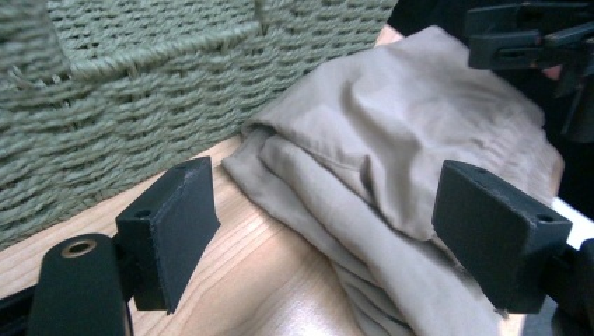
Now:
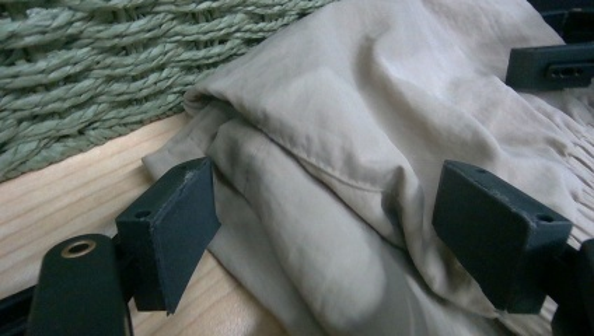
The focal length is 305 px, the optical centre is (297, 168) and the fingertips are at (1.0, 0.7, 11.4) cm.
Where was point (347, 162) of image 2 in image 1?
[338, 154]
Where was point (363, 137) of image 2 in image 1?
[346, 141]
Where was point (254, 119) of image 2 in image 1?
[286, 134]
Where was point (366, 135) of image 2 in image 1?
[348, 139]
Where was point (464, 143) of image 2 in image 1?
[406, 142]
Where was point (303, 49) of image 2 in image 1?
[310, 93]
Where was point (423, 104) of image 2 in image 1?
[382, 121]
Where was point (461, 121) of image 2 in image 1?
[405, 129]
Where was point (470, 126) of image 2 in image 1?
[409, 132]
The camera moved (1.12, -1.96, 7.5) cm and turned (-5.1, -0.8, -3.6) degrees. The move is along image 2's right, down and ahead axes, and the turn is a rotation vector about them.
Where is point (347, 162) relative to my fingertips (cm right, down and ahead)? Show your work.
Match in image 1: (338, 154)
Lens distortion: small
With the camera's turn undone = (338, 154) rotated by (5.1, 0.8, 3.6) degrees = (344, 129)
Shift in y = 129 - 162 = -33 px
Pixels from centre = 129 - 168 = -39 px
Depth = (focal length * move down - pixels from centre * move ahead) / shift = (305 * (-1.96) - (-39) * 7.5) / (-33) = (-597.8 - (-292.5)) / (-33) = -305.3 / (-33) = 9.3 cm
Right of the camera = (x - centre x) * depth / focal length = (347 - 297) * 9.3 / 305 = 1.5 cm
Down from the camera = (y - centre y) * depth / focal length = (162 - 168) * 9.3 / 305 = -0.2 cm
Offset = (right, down, depth) - fingertips = (1.5, -0.2, 9.3) - (1.0, 0.7, 11.4) = (0.5, -0.9, -2.1) cm
Between the fingers? maybe
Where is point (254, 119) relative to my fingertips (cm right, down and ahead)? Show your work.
Match in image 1: (286, 134)
Lens distortion: small
With the camera's turn undone = (286, 134) rotated by (5.1, 0.8, 3.6) degrees = (293, 106)
Shift in x = 293 - 254 = 39 px
Pixels from centre = 293 - 297 = -4 px
Depth = (focal length * move right - pixels from centre * move ahead) / shift = (305 * 1.12 - (-4) * 7.5) / 39 = (341.6 - (-30)) / 39 = 371.6 / 39 = 9.5 cm
Right of the camera = (x - centre x) * depth / focal length = (254 - 297) * 9.5 / 305 = -1.3 cm
Down from the camera = (y - centre y) * depth / focal length = (119 - 168) * 9.5 / 305 = -1.5 cm
Offset = (right, down, depth) - fingertips = (-1.3, -1.5, 9.5) - (1.0, 0.7, 11.4) = (-2.3, -2.2, -1.9) cm
Between the fingers? no
